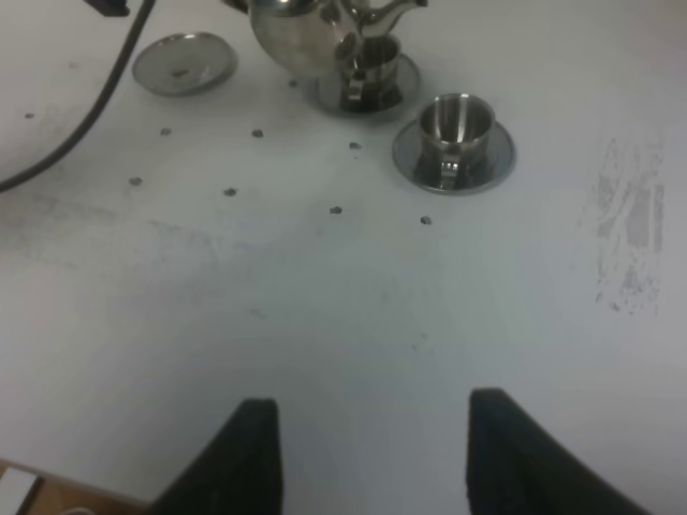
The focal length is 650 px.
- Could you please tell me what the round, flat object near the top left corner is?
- A small metal saucer
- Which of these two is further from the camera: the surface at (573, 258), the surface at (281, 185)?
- The more distant is the surface at (281, 185).
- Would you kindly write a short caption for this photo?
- A robot gripper hovers over a worn white table set with a metal teapot, cups and saucers.
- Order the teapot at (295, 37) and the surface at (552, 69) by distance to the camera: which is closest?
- Looks like the teapot at (295, 37).
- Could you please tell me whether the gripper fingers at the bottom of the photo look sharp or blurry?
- The gripper fingers look dark and blurry.
